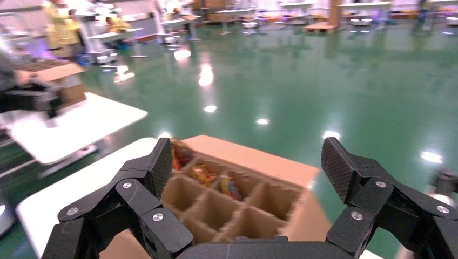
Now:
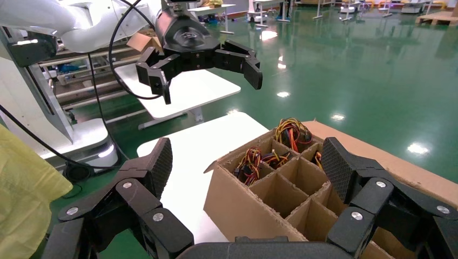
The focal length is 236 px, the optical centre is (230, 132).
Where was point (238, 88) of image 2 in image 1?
[145, 113]
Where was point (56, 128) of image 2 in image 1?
out of view
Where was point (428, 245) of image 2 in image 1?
on the gripper
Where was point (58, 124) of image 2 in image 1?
out of view
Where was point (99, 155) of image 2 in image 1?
out of view
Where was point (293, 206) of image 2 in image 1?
hidden
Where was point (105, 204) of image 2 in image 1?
on the gripper
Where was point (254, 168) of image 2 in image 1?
hidden
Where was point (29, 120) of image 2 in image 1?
out of view
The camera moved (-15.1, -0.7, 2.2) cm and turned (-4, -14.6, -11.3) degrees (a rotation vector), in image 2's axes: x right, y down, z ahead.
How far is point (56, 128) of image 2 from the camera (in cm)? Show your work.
Match in image 1: out of view, so can't triangulate
Depth by eye ≈ 159.6 cm
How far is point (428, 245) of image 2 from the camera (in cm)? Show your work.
Match in image 1: it moves with the camera, so can't triangulate
Depth by eye ≈ 8.3 cm
